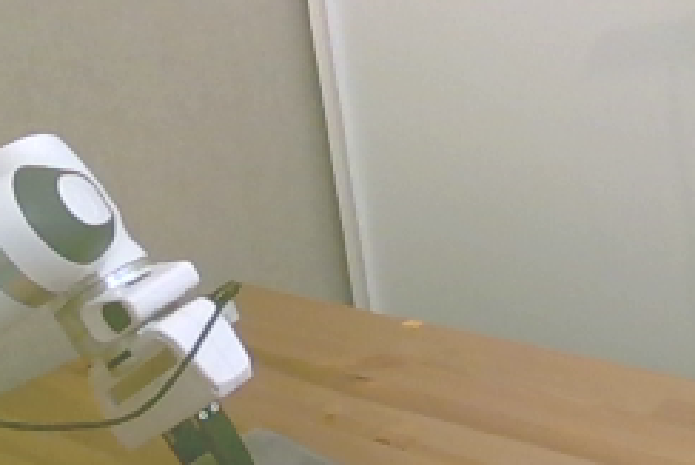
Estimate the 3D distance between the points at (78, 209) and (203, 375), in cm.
14.9
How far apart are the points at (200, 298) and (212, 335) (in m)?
0.033
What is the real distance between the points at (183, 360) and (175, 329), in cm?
2.7
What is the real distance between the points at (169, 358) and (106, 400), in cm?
13.1
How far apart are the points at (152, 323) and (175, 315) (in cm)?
1.7
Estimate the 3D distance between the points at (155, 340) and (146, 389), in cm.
6.9
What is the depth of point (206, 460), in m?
0.911
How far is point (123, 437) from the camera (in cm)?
94.9
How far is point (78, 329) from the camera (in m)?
0.867
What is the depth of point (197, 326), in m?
0.827
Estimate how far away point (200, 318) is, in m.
0.832
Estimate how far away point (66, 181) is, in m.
0.813
